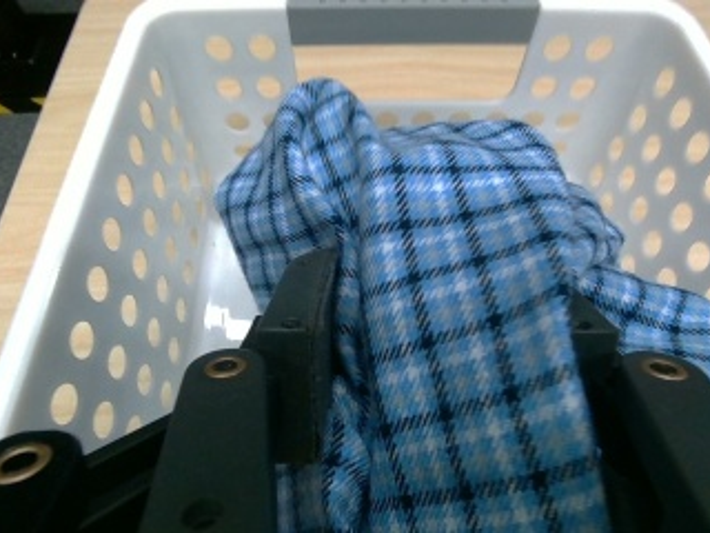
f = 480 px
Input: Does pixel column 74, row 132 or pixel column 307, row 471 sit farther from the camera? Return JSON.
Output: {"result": "pixel column 74, row 132"}
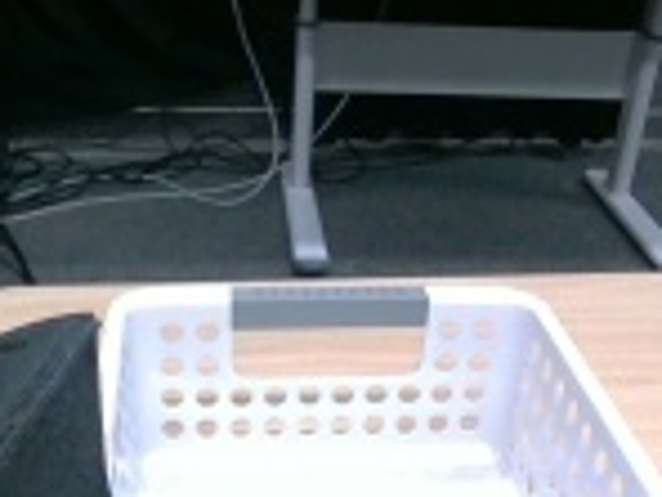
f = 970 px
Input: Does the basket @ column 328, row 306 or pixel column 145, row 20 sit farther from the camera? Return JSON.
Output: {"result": "pixel column 145, row 20"}
